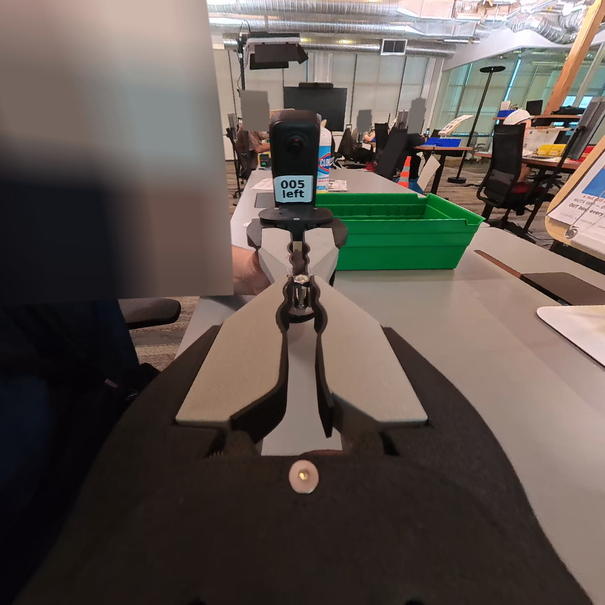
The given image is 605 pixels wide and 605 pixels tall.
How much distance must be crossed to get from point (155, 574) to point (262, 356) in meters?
0.05

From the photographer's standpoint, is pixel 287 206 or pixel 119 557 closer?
pixel 119 557

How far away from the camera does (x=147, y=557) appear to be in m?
0.04

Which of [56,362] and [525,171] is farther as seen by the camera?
[525,171]

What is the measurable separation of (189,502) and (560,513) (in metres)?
0.28

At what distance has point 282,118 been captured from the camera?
0.703ft

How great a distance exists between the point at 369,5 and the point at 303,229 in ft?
21.39

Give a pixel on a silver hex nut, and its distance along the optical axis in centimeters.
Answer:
(300, 279), 14.4 centimeters

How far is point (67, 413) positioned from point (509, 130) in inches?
126.39

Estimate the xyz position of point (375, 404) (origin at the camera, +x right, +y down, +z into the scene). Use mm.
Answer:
(19, 27, 68)

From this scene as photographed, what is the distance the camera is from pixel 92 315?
0.29 meters

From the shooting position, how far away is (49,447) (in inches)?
8.40

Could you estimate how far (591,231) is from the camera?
0.30 m

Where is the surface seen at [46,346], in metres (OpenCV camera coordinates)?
(-0.244, 0.042, 0.242)

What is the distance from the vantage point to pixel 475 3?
455.4cm

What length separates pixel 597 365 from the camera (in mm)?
303

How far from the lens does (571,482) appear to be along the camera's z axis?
0.661ft

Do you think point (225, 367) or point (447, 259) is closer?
point (225, 367)
